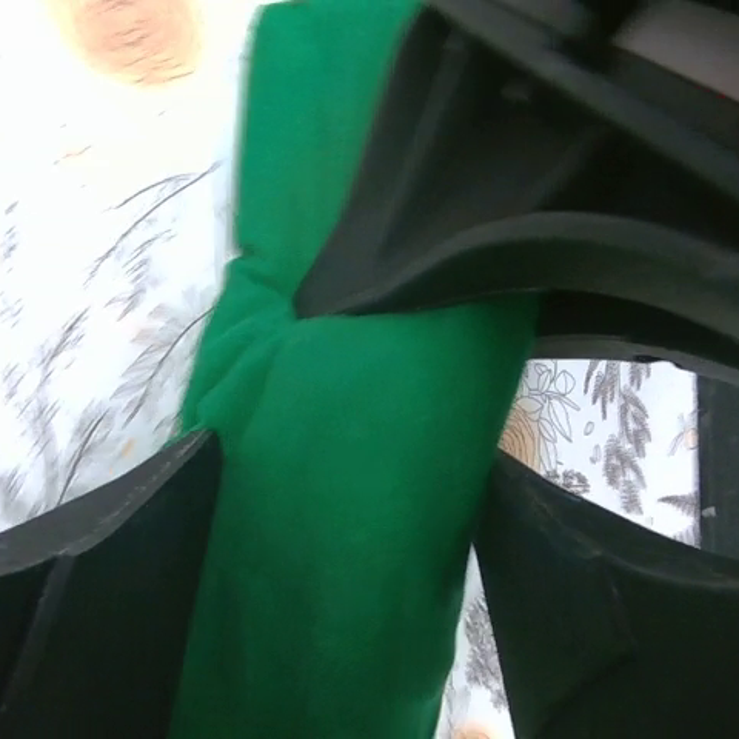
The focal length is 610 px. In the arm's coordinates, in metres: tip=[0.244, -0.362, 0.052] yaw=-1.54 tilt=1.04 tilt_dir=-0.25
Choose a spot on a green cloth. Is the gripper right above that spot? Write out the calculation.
Green cloth: at (357, 427)
Where the gripper would land: (337, 448)
Gap right in the image ≈ -0.011 m (measured parallel to the ground, though from here the point appears right of the landing spot)
Gap up in the image ≈ 0.004 m
Image right, in the arm's axes = (cos(yaw), sin(yaw)) = (cos(-1.54), sin(-1.54)) = (0.031, -1.000)
Image up, in the arm's axes = (-sin(yaw), cos(yaw)) = (1.000, 0.031)
Move = gap right × image right + gap up × image up = -0.011 × (0.031, -1.000) + 0.004 × (1.000, 0.031) = (0.004, 0.011) m
New position = tip + move = (0.244, -0.362) + (0.004, 0.011) = (0.248, -0.351) m
Distance to move = √(0.004² + 0.011²) = 0.012 m
Lined up (within 0.02 m)? 0.012 < 0.02, so yes
